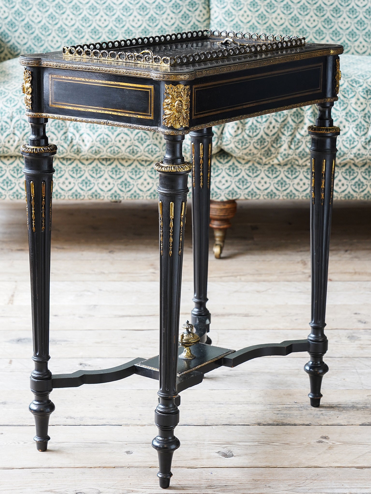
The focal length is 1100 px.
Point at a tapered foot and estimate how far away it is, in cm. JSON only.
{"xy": [166, 450], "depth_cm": 194.6}
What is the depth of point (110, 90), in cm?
184.6
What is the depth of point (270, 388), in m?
2.342
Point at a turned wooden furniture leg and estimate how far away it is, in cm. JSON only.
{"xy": [169, 296], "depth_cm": 187.6}
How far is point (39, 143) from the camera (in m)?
1.968
